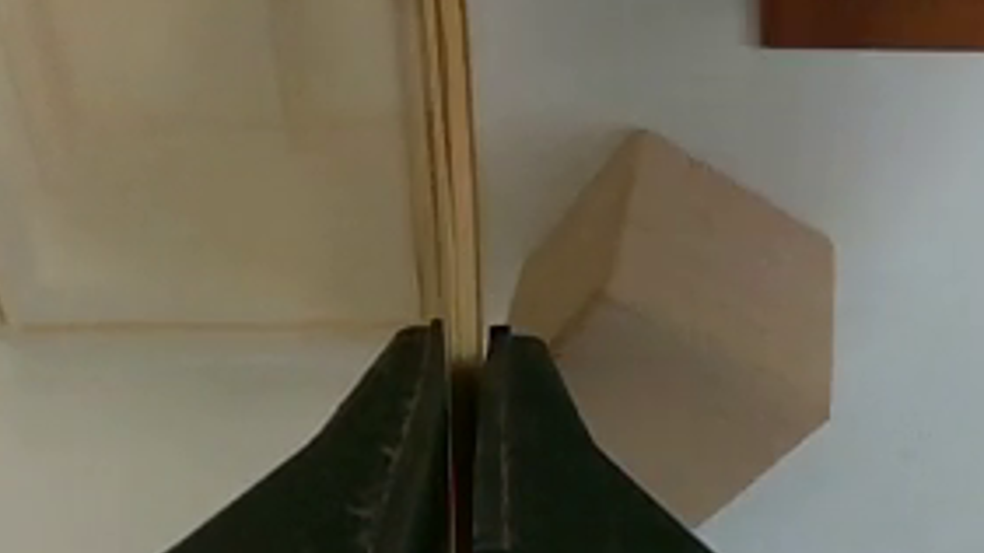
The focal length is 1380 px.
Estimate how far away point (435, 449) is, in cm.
11.3
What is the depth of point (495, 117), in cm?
16.7
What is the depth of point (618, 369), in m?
0.15
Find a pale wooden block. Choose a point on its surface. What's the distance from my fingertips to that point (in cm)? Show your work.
Where the fingertips would meet: pixel (472, 358), depth: about 14.9 cm
Pale wooden block: pixel (681, 292), depth: about 15.0 cm
Forward = object depth - fingertip depth = 15.0 - 14.9 = 0.1 cm
Right of the fingertips: about 2.3 cm
Down from the fingertips: about -0.7 cm
Distance = sqrt(forward^2 + right^2 + down^2) = sqrt(0.1^2 + 2.3^2 + (-0.7)^2) = 2.4 cm
